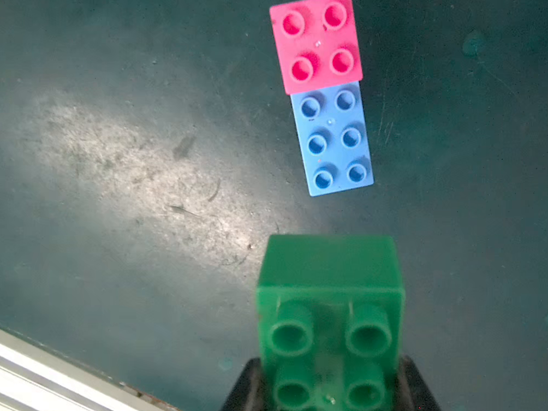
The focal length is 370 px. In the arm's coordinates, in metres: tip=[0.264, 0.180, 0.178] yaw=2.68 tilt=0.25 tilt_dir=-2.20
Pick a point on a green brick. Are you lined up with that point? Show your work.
Green brick: at (331, 295)
Where the gripper would land: (317, 383)
Error right in the image ≈ 0.002 m
Error up in the image ≈ 0.029 m
Image right, in the arm's axes = (cos(yaw), sin(yaw)) = (cos(2.68), sin(2.68)) = (-0.895, 0.445)
Image up, in the arm's axes = (-sin(yaw), cos(yaw)) = (-0.445, -0.895)
Move = error right × image right + error up × image up = 0.002 × (-0.895, 0.445) + 0.029 × (-0.445, -0.895) = (-0.015, -0.025) m
New position = tip + move = (0.264, 0.180) + (-0.015, -0.025) = (0.249, 0.155) m
Distance to move = √((-0.015)² + (-0.025)²) = 0.029 m
Lined up (within 0.02 m)? 0.029 ≥ 0.02, so no
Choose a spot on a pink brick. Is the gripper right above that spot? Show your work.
Pink brick: at (313, 24)
Where the gripper would land: (317, 383)
Error right in the image ≈ 0.001 m
Error up in the image ≈ 0.093 m
Image right, in the arm's axes = (cos(yaw), sin(yaw)) = (cos(2.68), sin(2.68)) = (-0.895, 0.445)
Image up, in the arm's axes = (-sin(yaw), cos(yaw)) = (-0.445, -0.895)
Move = error right × image right + error up × image up = 0.001 × (-0.895, 0.445) + 0.093 × (-0.445, -0.895) = (-0.042, -0.083) m
New position = tip + move = (0.264, 0.180) + (-0.042, -0.083) = (0.222, 0.097) m
Distance to move = √((-0.042)² + (-0.083)²) = 0.093 m
Lined up (within 0.02 m)? 0.093 ≥ 0.02, so no
